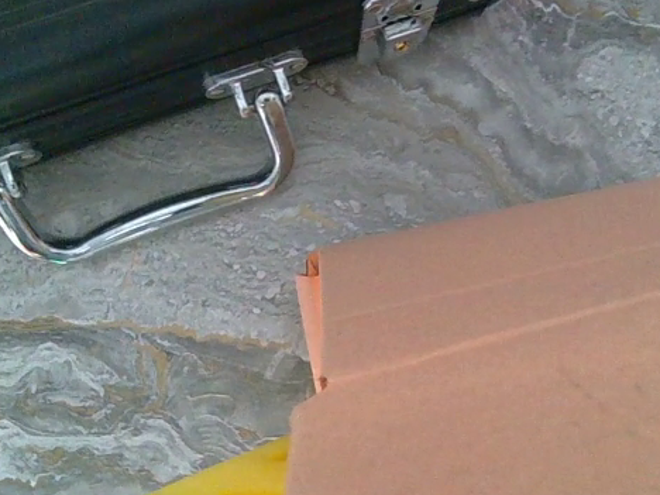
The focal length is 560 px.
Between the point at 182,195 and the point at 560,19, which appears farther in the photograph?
the point at 560,19

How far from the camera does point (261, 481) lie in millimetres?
71

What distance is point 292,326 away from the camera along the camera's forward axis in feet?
0.669

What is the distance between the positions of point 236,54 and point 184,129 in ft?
0.169

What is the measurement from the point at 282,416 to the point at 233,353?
0.029 meters

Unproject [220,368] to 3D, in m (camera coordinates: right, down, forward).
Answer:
(-0.040, 0.045, 0.203)

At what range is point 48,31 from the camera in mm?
152

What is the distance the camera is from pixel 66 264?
0.207m

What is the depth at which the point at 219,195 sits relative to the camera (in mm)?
200

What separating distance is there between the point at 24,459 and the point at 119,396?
40mm

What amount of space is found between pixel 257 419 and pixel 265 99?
0.371ft

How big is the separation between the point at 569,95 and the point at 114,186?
0.591ft

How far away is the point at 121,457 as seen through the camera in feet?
0.651

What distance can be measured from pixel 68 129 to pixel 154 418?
105 millimetres

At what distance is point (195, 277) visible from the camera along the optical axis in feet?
0.679

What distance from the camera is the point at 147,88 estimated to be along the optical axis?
0.564ft

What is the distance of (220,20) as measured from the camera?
0.157m

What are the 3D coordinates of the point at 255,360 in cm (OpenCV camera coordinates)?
(-2.7, 4.2, 20.4)

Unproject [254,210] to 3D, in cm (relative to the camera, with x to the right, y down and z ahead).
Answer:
(-2.9, -1.4, 21.0)

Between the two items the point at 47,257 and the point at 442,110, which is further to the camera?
the point at 442,110

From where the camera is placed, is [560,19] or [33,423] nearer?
[33,423]
